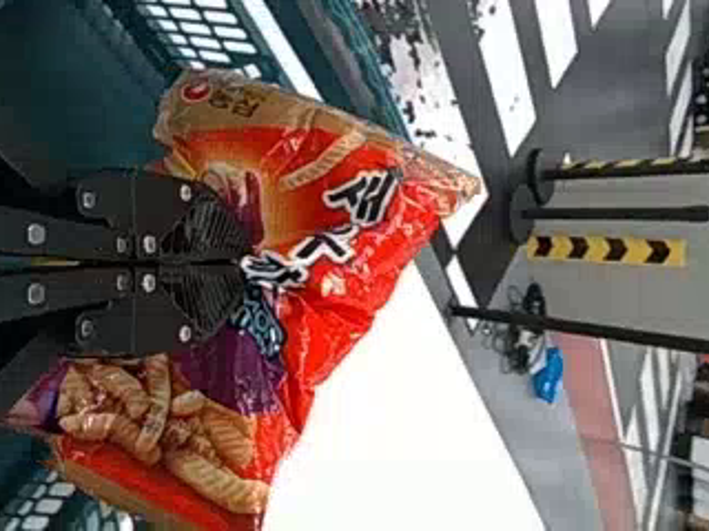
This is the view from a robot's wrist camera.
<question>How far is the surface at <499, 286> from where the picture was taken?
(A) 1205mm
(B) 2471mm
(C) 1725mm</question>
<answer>(B) 2471mm</answer>
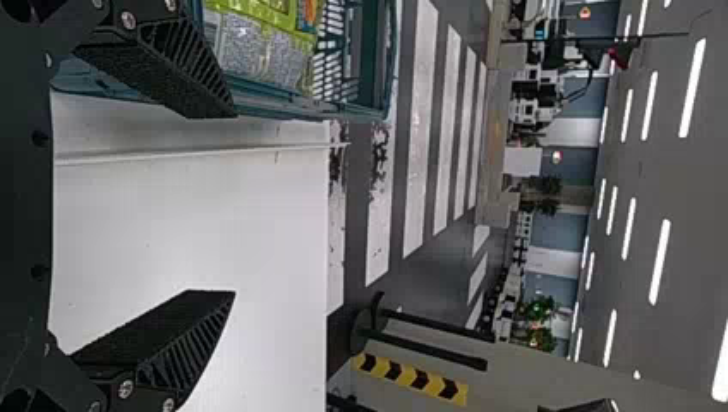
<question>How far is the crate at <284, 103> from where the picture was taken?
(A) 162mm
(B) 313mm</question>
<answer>(B) 313mm</answer>
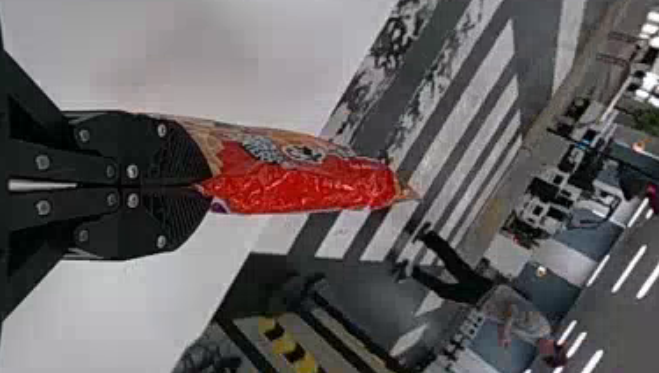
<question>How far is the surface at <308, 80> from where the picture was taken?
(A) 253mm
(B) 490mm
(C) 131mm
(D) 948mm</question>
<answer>(B) 490mm</answer>
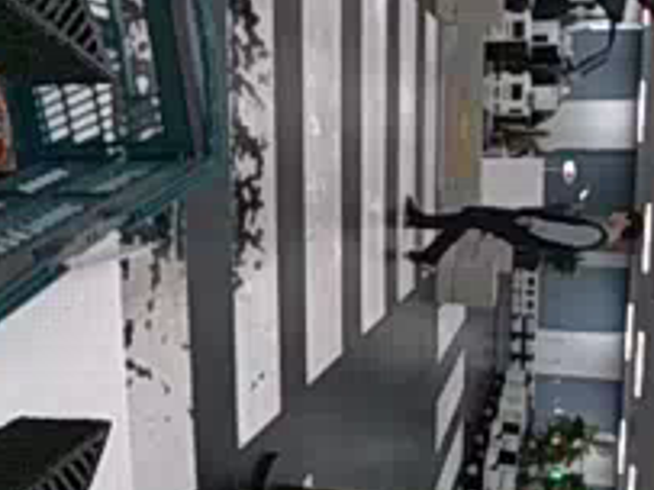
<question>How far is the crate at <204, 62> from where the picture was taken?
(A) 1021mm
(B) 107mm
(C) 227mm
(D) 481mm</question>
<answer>(D) 481mm</answer>
